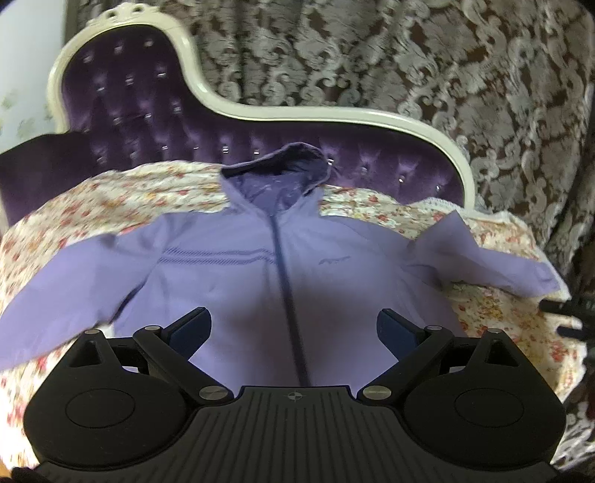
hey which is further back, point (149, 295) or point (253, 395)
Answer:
point (149, 295)
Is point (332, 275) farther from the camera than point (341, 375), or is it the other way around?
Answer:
point (332, 275)
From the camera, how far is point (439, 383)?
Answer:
5.8 centimeters
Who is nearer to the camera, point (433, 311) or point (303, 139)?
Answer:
point (433, 311)
